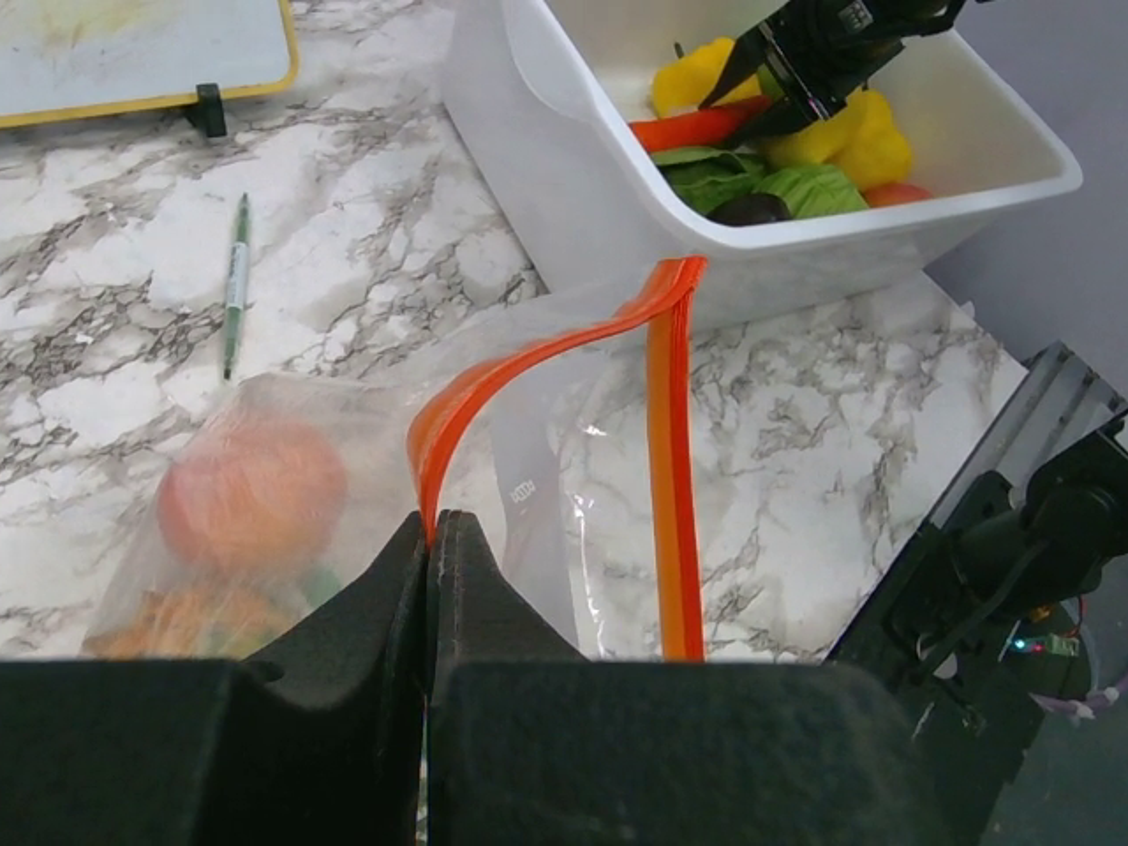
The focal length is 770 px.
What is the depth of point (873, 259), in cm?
53.5
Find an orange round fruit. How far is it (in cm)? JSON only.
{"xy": [254, 496], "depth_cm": 37.6}
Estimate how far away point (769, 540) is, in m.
0.486
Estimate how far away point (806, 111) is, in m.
0.521
